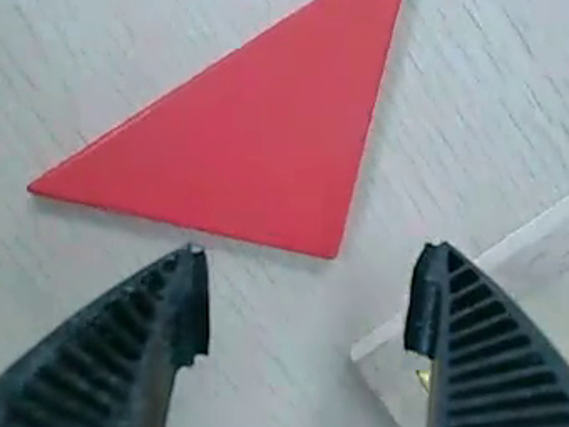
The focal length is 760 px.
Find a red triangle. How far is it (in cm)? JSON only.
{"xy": [245, 124], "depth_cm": 16.5}
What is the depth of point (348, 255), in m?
0.170
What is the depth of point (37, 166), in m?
0.168
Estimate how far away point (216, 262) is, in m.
0.170
